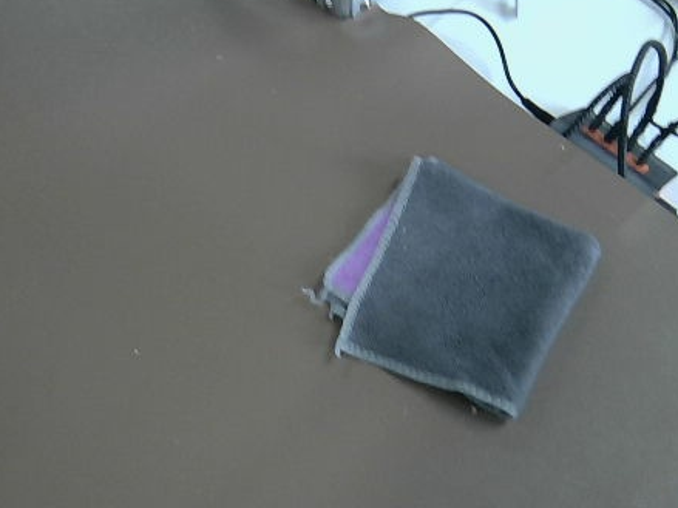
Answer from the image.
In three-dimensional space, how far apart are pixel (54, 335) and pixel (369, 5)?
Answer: Approximately 30.9 centimeters.
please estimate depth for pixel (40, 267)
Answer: 42.7 centimeters or so.
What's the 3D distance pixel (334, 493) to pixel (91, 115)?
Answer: Somewhere around 29.7 centimeters.
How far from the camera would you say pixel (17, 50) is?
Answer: The camera is 51.0 centimeters from pixel (17, 50).
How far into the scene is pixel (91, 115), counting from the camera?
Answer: Maybe 48.2 centimeters.
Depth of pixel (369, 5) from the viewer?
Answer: Maybe 51.4 centimeters.
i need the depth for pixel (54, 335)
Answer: About 40.7 centimeters.
